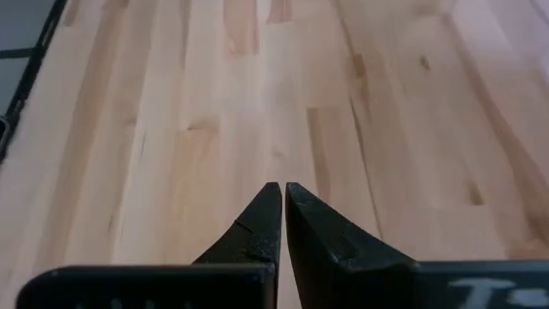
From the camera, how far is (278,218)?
79mm

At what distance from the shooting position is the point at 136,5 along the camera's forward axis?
0.42 metres

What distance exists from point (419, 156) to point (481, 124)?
2.70 inches

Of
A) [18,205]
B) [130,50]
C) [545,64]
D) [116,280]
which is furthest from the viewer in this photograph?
[130,50]

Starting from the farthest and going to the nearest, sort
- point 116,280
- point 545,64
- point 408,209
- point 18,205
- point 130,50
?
1. point 130,50
2. point 545,64
3. point 18,205
4. point 408,209
5. point 116,280

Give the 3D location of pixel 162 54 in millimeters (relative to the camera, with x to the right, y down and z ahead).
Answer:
(-135, -121, 373)

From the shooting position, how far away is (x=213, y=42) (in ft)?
1.23

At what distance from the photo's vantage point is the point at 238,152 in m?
0.30

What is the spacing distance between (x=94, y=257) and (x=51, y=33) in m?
0.33

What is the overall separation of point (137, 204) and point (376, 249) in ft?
0.86

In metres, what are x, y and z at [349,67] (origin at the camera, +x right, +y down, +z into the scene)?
(0.080, -0.092, 0.341)

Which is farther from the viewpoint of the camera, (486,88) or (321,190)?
(486,88)

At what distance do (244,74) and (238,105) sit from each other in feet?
0.14

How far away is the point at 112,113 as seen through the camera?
0.34 meters

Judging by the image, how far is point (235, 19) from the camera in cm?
39.2

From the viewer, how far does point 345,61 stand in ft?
1.13

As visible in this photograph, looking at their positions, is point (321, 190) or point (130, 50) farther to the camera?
point (130, 50)

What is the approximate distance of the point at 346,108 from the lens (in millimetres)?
316

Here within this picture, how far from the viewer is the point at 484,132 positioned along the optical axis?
293 mm

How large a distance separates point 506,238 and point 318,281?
0.804 ft

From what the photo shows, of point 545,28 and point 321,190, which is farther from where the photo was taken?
point 545,28

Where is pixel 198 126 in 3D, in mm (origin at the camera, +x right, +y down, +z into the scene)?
(-78, -29, 319)

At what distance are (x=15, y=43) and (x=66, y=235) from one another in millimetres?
320
